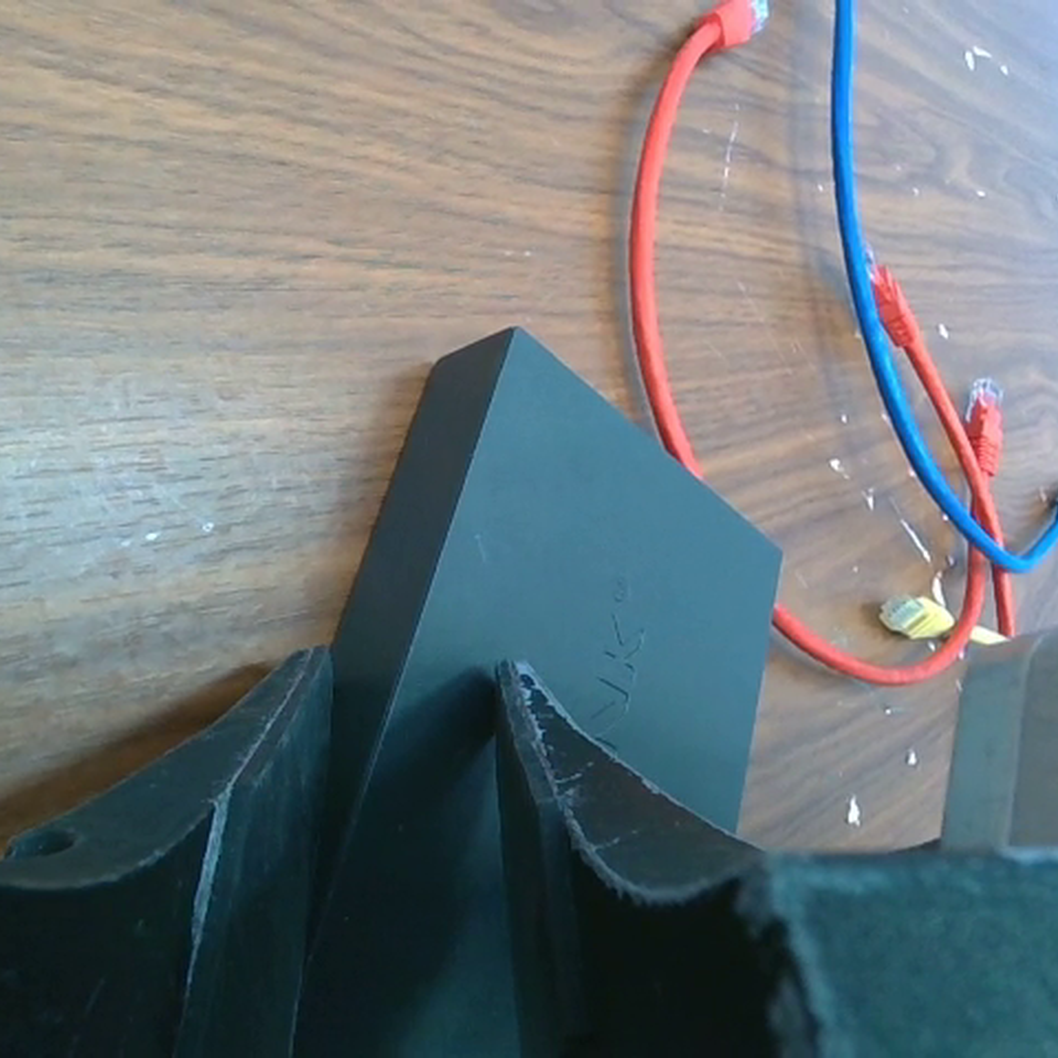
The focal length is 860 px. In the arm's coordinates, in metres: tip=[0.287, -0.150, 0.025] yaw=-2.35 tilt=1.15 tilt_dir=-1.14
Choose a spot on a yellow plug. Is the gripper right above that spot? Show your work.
Yellow plug: pixel (911, 616)
Going straight down, the gripper lands at: (414, 677)
Error right in the picture ~ 0.214 m
Error up in the picture ~ 0.023 m
Picture right, in the arm's axes = (cos(yaw), sin(yaw)) = (cos(-2.35), sin(-2.35)) = (-0.703, -0.711)
Picture up, in the arm's axes = (-sin(yaw), cos(yaw)) = (0.711, -0.703)
Move = error right * picture right + error up * picture up = 0.214 * (-0.703, -0.711) + 0.023 * (0.711, -0.703) = (-0.134, -0.168) m
New position = tip + move = (0.287, -0.150) + (-0.134, -0.168) = (0.153, -0.318) m
Length of the move = sqrt((-0.134)**2 + (-0.168)**2) = 0.215 m
Lined up (within 0.02 m)? 0.215 >= 0.02, so no
